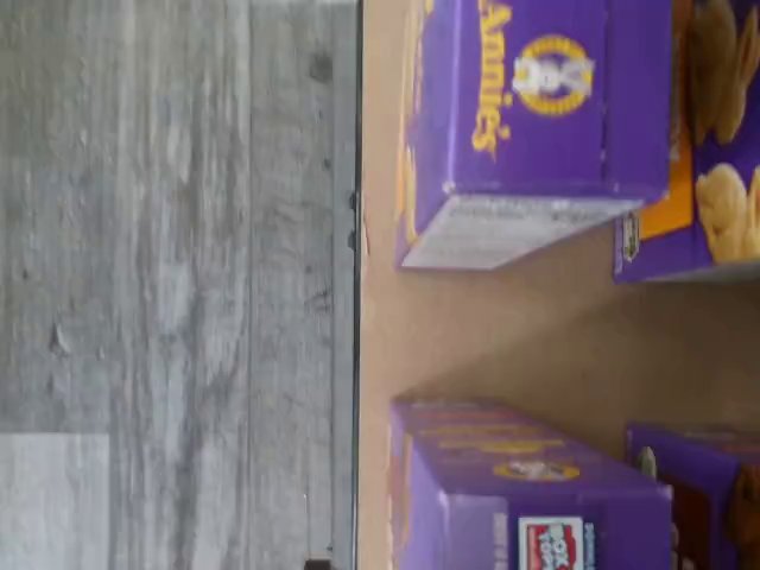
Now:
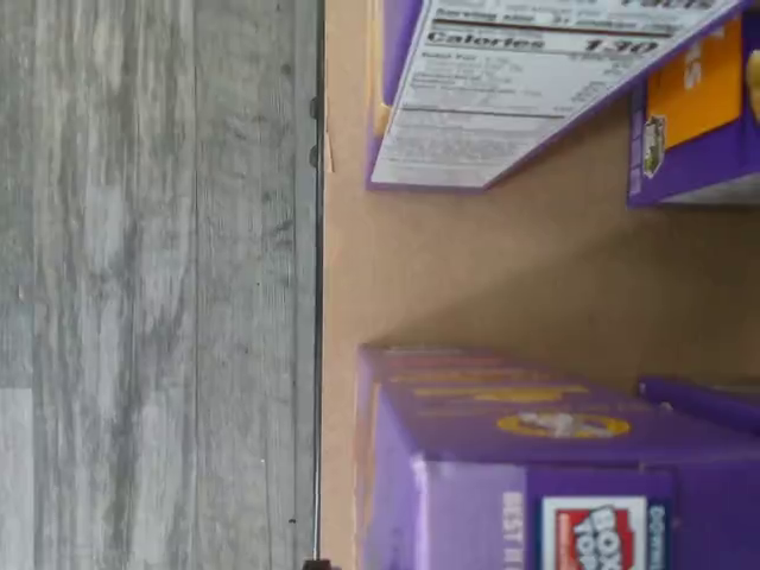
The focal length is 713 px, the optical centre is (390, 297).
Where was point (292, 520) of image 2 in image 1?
[329, 548]
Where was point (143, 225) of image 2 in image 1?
[205, 295]
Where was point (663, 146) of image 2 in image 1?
[638, 237]
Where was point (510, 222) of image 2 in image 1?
[514, 295]
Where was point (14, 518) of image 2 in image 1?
[92, 547]
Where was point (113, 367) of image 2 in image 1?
[178, 415]
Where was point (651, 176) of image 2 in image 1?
[630, 260]
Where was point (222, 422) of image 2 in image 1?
[270, 463]
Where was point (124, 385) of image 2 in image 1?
[187, 431]
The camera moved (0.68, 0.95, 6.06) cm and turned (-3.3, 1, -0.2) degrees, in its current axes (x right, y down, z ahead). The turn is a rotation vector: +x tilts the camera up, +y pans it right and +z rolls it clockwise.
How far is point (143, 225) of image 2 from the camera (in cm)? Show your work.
In image 1: (205, 295)
Lens distortion: small
Corrected for the turn = (205, 295) rotated by (3.3, -1, 0.2) degrees = (191, 253)
Parallax in x = 191 − 143 = 48 px
Pixels from centre = 191 − 390 = -199 px
Depth = (focal length × move right − pixels from centre × move ahead) ÷ parallax = (713 × 0.68 − (-199) × 6.06) ÷ 48 = (484.84 − (-1205.94)) ÷ 48 = 1690.78 ÷ 48 = 35.2 cm
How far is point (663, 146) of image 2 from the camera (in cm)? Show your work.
In image 1: (638, 237)
Lens distortion: small
Corrected for the turn = (638, 237) rotated by (3.3, -1, 0.2) degrees = (626, 197)
Parallax in y = 197 − 146 = 51 px
Pixels from centre = 197 − 297 = -100 px
Depth = (focal length × move down − pixels from centre × move ahead) ÷ parallax = (713 × 0.95 − (-100) × 6.06) ÷ 51 = (677.35 − (-606)) ÷ 51 = 1283.35 ÷ 51 = 25.2 cm
